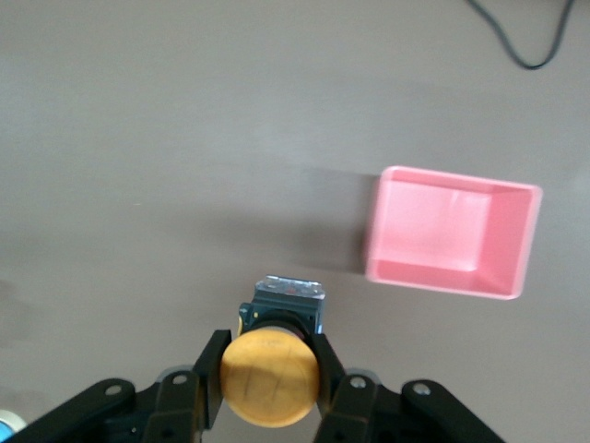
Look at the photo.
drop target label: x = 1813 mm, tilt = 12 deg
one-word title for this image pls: Gripper
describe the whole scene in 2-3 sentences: The view looks down on a plain grey surface with an open, empty pink rectangular container on the right. Black gripper fingers come in from the bottom edge around a round yellow object, with a dark blue-green piece just behind it. A dark cable loops in at the top right corner.
What depth would a depth sensor at the camera report for point column 117, row 135? A rough figure will do. Tell me briefly. The depth is 39 centimeters.
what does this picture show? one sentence A black gripper holds a round yellow object above a grey surface, with an empty pink box nearby.
Estimate the camera's range to the pink box located at column 452, row 231. A rough figure will do. Tell me briefly. Looks like 40 centimeters.
Determine whether the orange-yellow cap located at column 269, row 377 is located at a distance greater than 30 centimeters from the camera. Yes or no? no
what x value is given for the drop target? The drop target x is 1813 mm.
